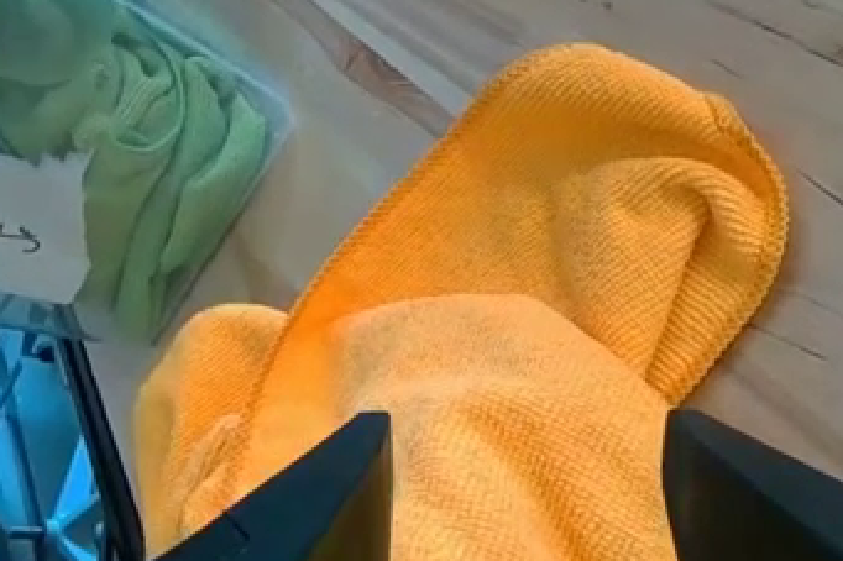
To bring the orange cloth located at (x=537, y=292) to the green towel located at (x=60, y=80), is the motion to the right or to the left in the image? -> left
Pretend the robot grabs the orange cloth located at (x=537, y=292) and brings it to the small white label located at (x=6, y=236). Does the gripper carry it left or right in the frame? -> left
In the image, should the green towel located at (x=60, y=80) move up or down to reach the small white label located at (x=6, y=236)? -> down
